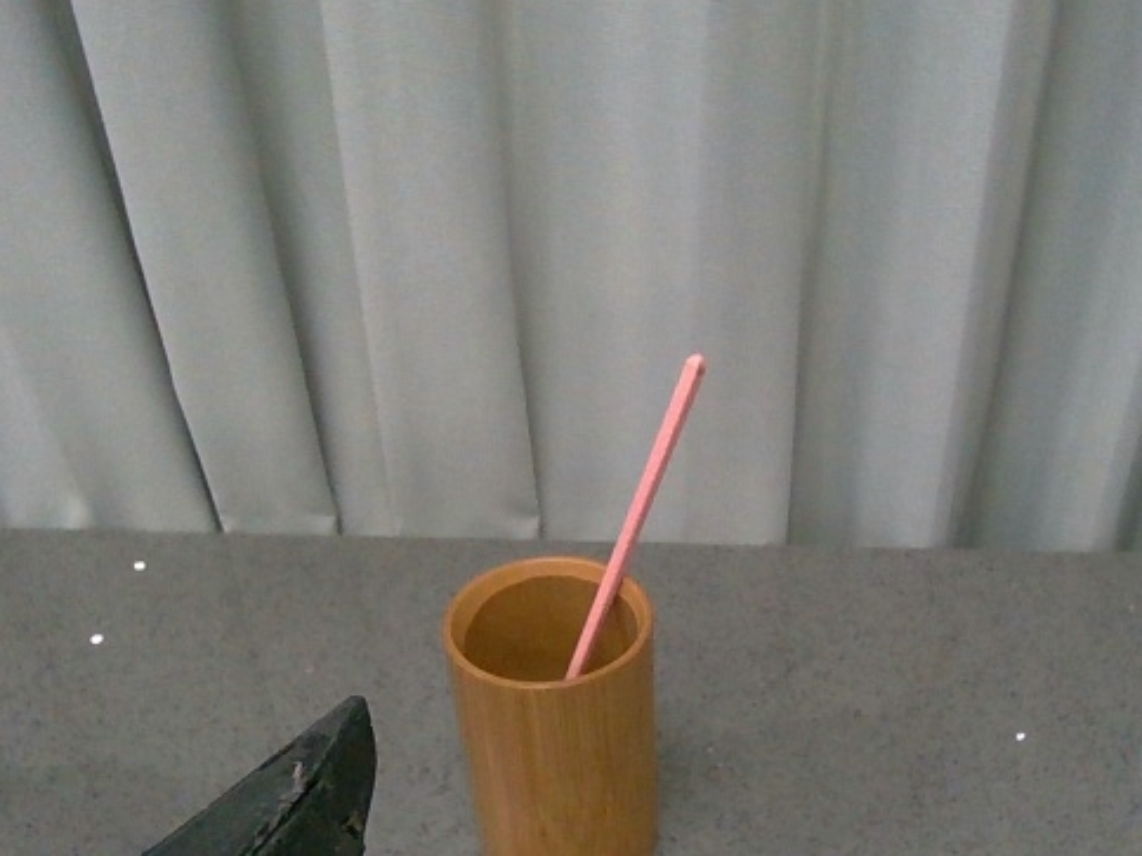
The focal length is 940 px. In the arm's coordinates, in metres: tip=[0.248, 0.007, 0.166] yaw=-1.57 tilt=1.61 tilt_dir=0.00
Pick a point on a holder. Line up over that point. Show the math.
Holder: pixel (553, 736)
Where the gripper would land: below the image
Offset right in the image ≈ -0.054 m
Offset up in the image ≈ 0.188 m
Image right, in the arm's axes = (cos(yaw), sin(yaw)) = (cos(-1.57), sin(-1.57)) = (0.001, -1.000)
Image up, in the arm's axes = (-sin(yaw), cos(yaw)) = (1.000, 0.001)
Move = offset right × image right + offset up × image up = -0.054 × (0.001, -1.000) + 0.188 × (1.000, 0.001) = (0.188, 0.054) m
New position = tip + move = (0.248, 0.007) + (0.188, 0.054) = (0.436, 0.061) m
Length of the move = √(0.188² + 0.054²) = 0.196 m
Lined up to begin with (within 0.02 m)? 0.196 ≥ 0.02, so no
